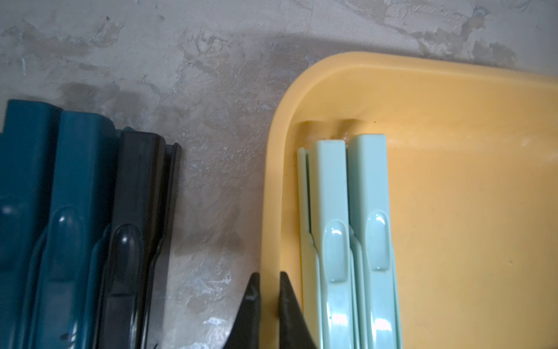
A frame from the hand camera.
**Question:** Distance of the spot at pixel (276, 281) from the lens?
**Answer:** Around 7.9 centimeters.

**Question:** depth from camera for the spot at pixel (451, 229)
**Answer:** Approximately 16.6 centimeters.

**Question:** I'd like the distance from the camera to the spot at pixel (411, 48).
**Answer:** I'd say 18.7 centimeters.

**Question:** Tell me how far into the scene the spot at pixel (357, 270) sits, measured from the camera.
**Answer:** I'd estimate 12.1 centimeters.

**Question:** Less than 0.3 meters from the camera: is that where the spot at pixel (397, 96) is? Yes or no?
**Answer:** yes

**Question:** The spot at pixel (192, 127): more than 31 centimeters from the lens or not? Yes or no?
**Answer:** no

